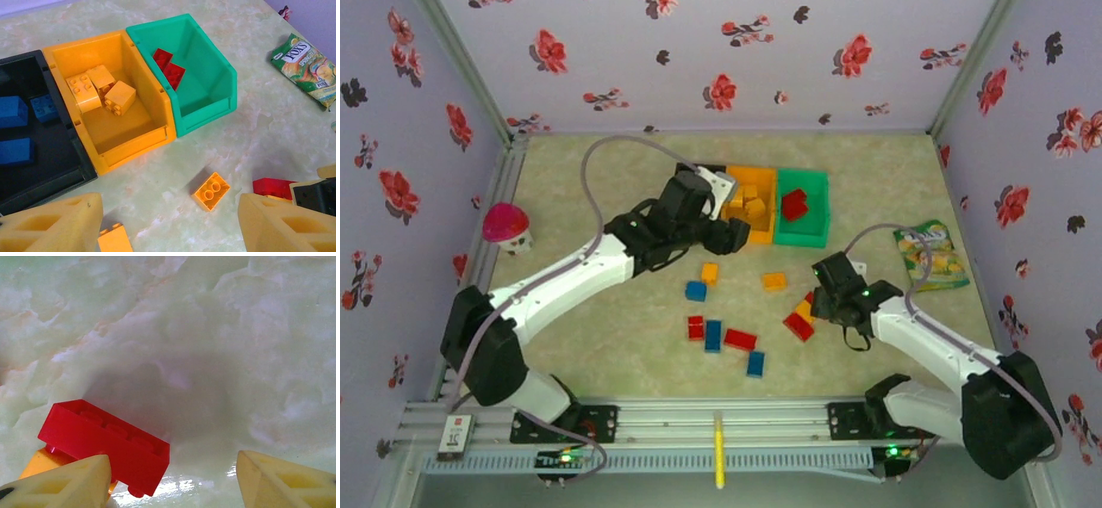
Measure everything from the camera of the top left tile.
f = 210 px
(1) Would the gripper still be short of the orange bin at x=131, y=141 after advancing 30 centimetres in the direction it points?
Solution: Nope.
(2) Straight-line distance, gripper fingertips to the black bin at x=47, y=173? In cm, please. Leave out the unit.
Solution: 25.1
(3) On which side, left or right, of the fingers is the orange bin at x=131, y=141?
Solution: left
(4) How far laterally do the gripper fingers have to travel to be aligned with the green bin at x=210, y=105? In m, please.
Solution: right by 0.061
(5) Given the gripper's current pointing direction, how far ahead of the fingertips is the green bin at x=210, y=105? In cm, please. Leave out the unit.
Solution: 23.1
